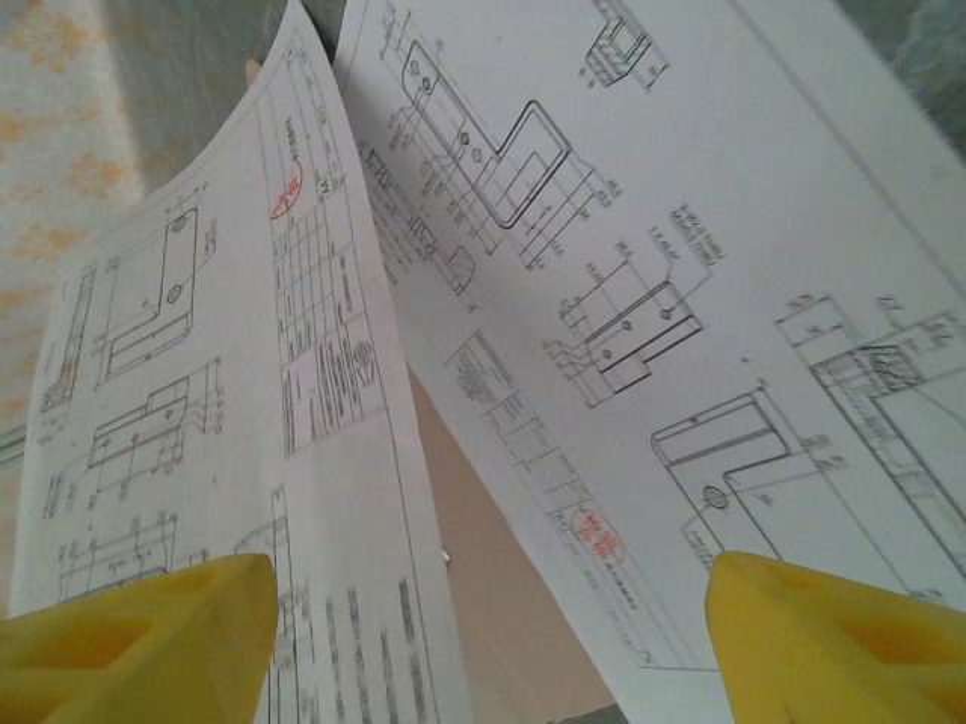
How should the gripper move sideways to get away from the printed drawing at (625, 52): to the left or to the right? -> left
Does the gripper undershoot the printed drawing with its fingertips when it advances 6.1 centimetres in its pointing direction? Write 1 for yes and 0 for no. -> 1
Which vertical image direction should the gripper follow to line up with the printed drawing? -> up
